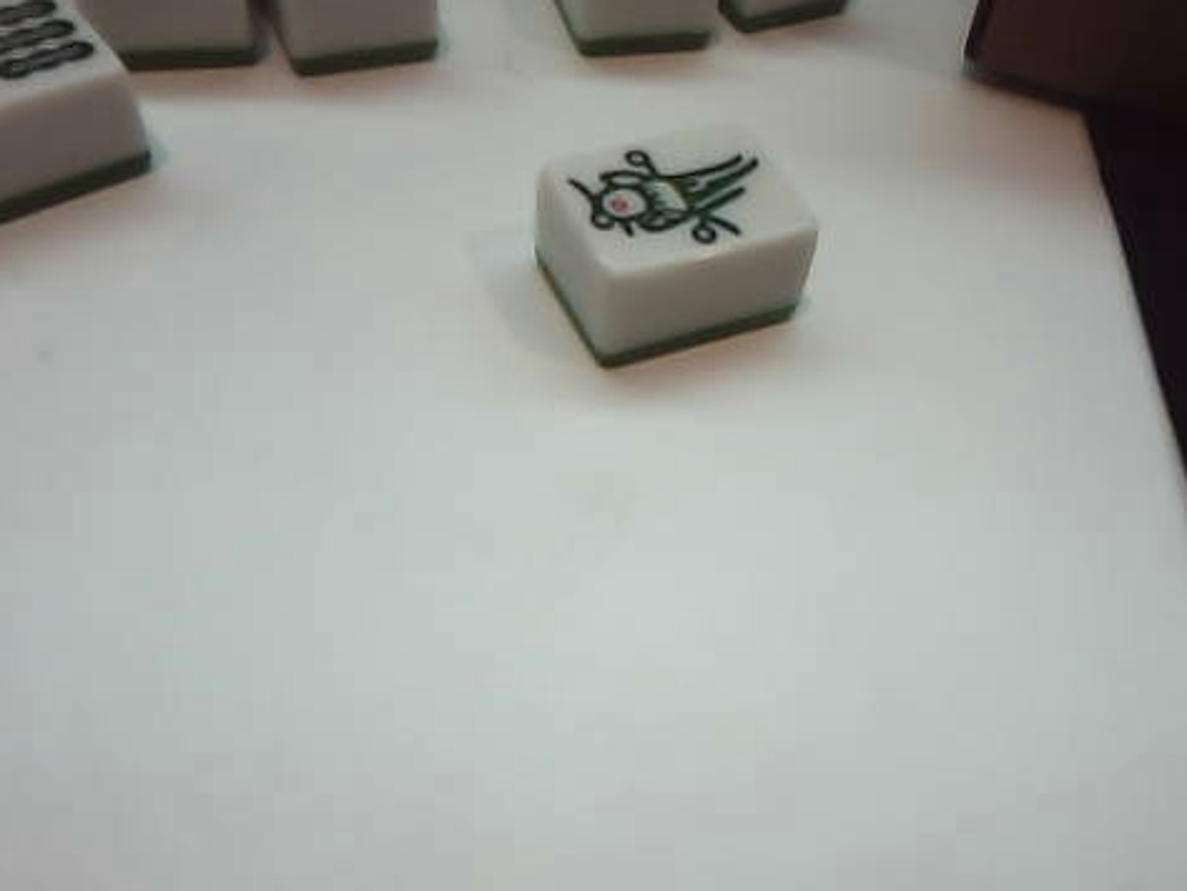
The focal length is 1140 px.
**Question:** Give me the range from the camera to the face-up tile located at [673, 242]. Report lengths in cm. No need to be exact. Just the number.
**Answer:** 20

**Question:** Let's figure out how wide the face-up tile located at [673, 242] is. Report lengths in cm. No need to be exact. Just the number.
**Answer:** 5

